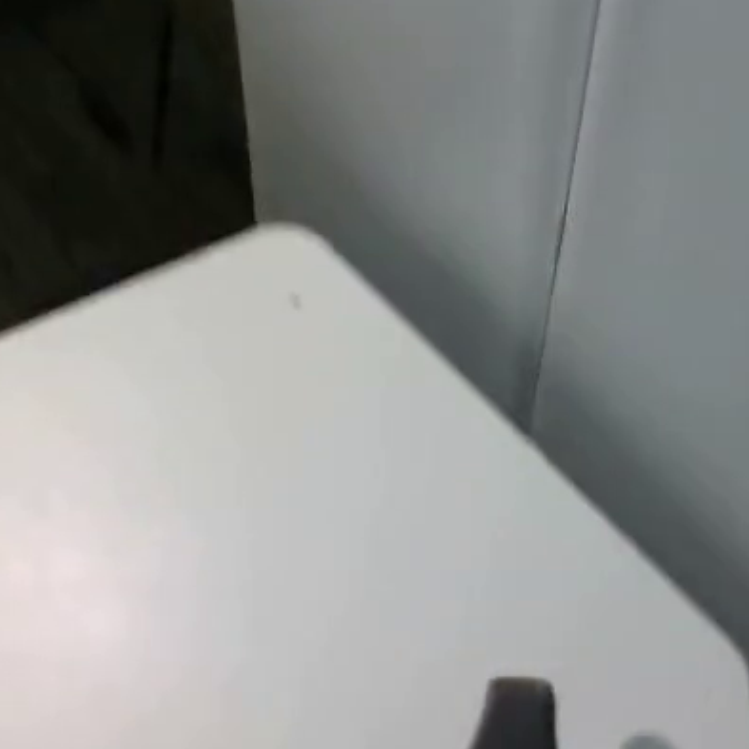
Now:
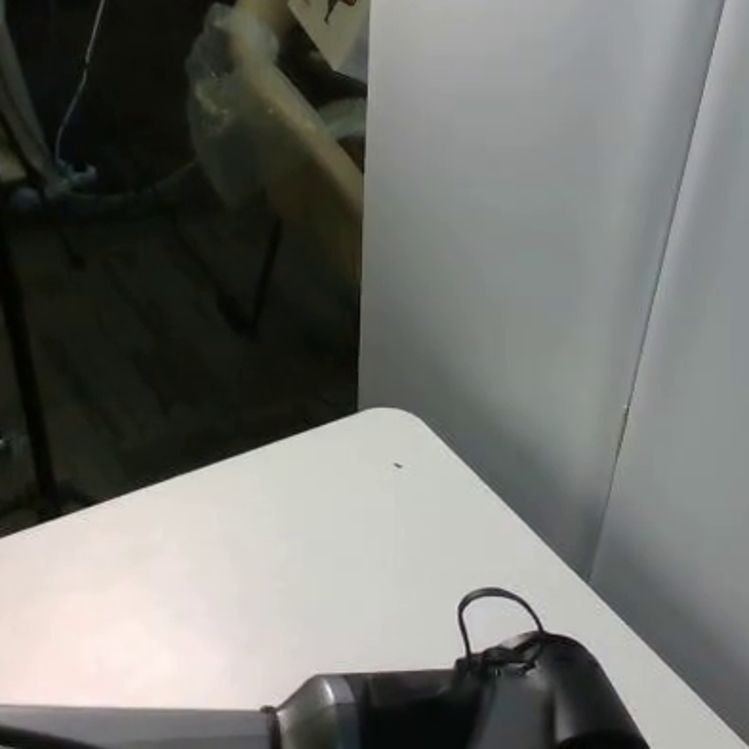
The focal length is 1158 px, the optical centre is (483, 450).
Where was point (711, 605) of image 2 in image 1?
[672, 446]
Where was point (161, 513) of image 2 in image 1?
[5, 372]
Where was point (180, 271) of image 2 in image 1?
[71, 84]
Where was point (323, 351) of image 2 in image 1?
[238, 168]
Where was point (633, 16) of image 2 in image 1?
out of view
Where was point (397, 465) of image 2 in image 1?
[295, 301]
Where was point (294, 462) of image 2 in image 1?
[169, 300]
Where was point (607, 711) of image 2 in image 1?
moved
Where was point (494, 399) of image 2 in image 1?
[408, 211]
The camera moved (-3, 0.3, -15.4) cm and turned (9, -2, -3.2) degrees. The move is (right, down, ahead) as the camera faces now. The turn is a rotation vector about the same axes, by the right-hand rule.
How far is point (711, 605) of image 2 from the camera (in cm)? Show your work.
Same point in image 1: (672, 446)
Lens distortion: small
With the camera's turn undone = (672, 446) rotated by (-9, 2, 3.2) degrees = (711, 642)
Disparity in y = 642 − 605 = 37 px
Pixels from centre = 642 − 450 = 192 px
Depth = (focal length × move down − pixels from centre × move ahead) / disparity = (1158 × 0.3 − 192 × (-15.4)) / 37 = (347.4 − (-2956.8)) / 37 = 3304.2 / 37 = 89.3 cm
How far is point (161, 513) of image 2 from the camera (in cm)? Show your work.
Same point in image 1: (5, 372)
Lens distortion: small
With the camera's turn undone = (5, 372) rotated by (-9, 2, 3.2) degrees = (52, 529)
Disparity in x = 52 − 161 = -109 px
Pixels from centre = 52 − 483 = -431 px
Depth = (focal length × move right − pixels from centre × move ahead) / disparity = (1158 × (-3) − (-431) × (-15.4)) / (-109) = (-3474 − 6637.4) / (-109) = -10111.4 / (-109) = 92.8 cm
